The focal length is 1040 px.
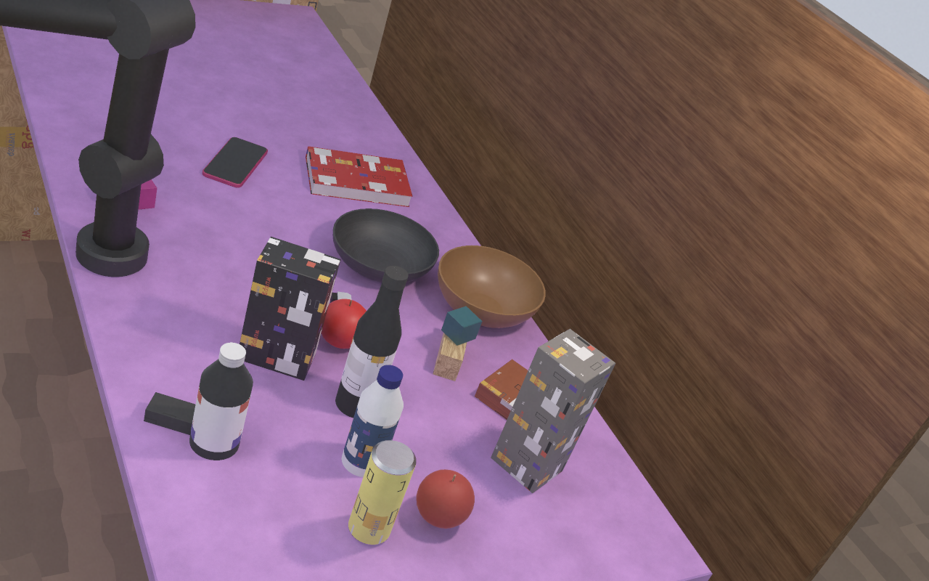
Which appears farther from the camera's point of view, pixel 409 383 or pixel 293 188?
pixel 293 188

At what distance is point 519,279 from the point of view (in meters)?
1.731

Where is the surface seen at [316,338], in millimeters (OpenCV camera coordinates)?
(-202, 65, 1409)

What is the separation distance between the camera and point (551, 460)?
1.369 metres

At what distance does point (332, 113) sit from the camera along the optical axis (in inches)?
81.70

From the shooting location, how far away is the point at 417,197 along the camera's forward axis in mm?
1914

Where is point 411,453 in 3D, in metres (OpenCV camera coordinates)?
(-0.062, 0.189, 1.202)

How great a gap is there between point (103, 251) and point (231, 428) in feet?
1.292

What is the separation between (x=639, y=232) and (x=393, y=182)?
1.483ft

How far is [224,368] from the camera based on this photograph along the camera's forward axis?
1.221 metres

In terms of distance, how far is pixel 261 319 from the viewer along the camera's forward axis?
4.571ft

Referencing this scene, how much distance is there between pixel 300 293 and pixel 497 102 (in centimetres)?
94.4

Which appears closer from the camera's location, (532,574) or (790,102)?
(532,574)

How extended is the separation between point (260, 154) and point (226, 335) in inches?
19.65

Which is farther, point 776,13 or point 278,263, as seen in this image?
point 776,13

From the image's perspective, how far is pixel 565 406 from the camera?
1.312 m

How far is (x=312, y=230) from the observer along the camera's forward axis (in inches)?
68.35
